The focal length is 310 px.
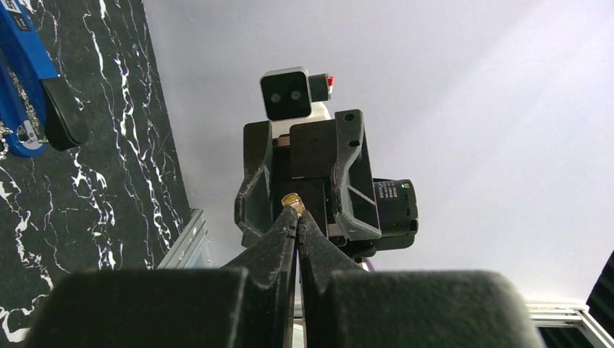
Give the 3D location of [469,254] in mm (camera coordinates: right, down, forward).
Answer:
(400, 185, 740)

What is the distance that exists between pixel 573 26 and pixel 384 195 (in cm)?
51.1

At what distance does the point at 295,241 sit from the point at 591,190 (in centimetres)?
81.3

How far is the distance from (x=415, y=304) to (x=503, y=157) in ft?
2.356

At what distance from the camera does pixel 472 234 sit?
714mm

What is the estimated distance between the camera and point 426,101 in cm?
59.1

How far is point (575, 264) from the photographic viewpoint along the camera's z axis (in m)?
0.735

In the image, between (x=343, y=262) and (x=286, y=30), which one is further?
(x=286, y=30)

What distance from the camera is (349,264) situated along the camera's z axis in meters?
0.081

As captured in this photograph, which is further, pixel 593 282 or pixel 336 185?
pixel 593 282

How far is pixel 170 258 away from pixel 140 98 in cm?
29.3

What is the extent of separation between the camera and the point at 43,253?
32.3 centimetres

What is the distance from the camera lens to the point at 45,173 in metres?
0.329

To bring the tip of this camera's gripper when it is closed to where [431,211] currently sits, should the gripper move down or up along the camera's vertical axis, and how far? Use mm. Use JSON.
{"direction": "down", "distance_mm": 58}

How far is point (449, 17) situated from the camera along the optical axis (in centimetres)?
52.9

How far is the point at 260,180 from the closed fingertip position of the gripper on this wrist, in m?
0.049

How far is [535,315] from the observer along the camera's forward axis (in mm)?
781

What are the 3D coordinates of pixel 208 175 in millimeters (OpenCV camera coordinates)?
(-203, -4, 681)

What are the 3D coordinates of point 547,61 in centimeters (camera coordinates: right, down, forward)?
(43.4, -20.2, 54.4)

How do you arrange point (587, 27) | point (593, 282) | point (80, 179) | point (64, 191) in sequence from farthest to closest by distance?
point (593, 282), point (587, 27), point (80, 179), point (64, 191)

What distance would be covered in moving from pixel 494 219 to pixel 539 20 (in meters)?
0.398

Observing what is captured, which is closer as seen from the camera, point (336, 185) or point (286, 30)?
point (336, 185)

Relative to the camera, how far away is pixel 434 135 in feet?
2.023

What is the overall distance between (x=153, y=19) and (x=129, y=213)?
1.113ft

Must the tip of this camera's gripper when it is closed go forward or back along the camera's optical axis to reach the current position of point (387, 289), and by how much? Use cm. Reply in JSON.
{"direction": "back", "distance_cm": 11.7}

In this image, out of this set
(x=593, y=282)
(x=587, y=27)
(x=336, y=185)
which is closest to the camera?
(x=336, y=185)

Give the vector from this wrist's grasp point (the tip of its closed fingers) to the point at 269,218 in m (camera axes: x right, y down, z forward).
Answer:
(-0.018, 0.009, 0.055)
